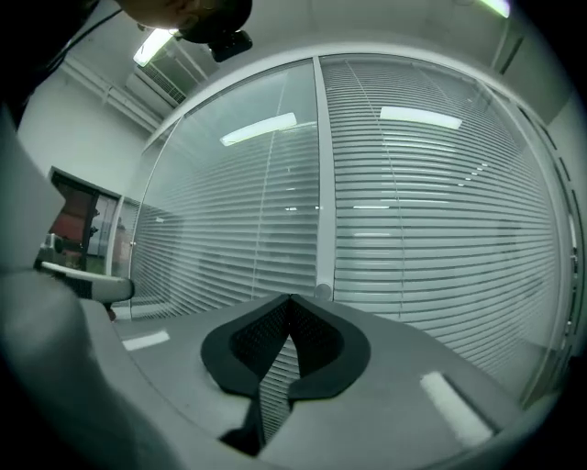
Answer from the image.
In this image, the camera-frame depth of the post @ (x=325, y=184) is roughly 30.2 centimetres.
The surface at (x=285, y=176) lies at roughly 36.3 centimetres from the camera.
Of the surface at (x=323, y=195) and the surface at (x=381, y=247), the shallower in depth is the surface at (x=381, y=247).
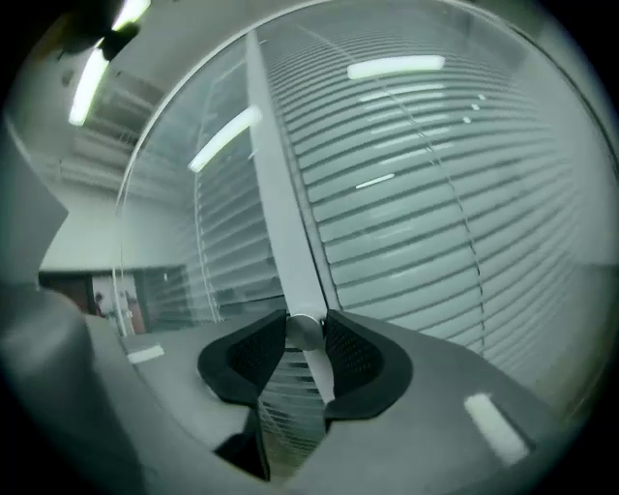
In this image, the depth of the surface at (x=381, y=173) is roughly 12.1 centimetres.
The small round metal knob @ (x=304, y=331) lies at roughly 11.2 centimetres from the camera.
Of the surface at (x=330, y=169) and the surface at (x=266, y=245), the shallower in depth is the surface at (x=330, y=169).
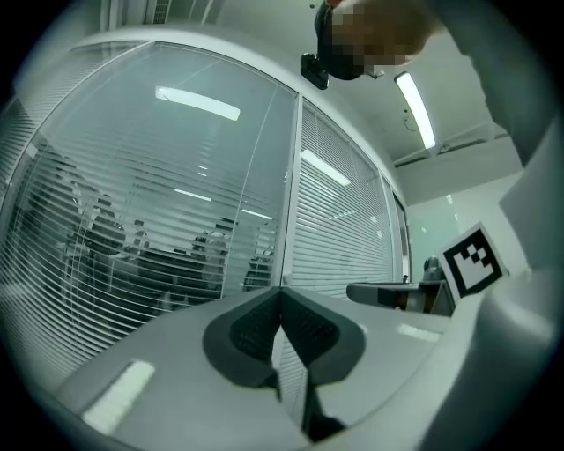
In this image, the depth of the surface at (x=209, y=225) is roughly 31.7 centimetres.
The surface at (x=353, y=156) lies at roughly 91.9 centimetres from the camera.
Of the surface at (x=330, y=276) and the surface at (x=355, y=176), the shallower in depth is the surface at (x=330, y=276).
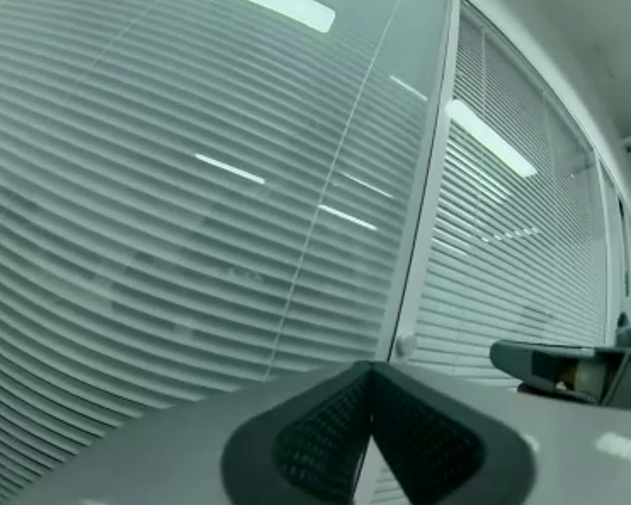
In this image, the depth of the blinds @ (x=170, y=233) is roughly 31.3 centimetres.
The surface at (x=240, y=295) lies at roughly 33.1 centimetres from the camera.
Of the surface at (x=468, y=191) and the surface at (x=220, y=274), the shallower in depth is the surface at (x=220, y=274).
